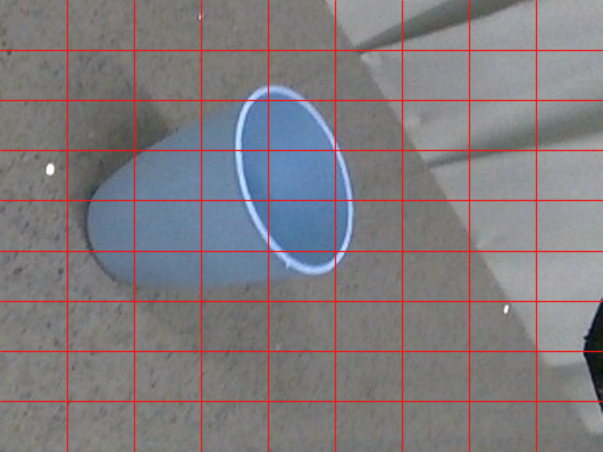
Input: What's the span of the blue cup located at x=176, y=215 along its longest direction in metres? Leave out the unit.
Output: 0.118
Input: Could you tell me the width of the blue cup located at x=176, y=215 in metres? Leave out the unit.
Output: 0.070
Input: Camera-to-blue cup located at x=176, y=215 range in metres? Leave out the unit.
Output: 0.311
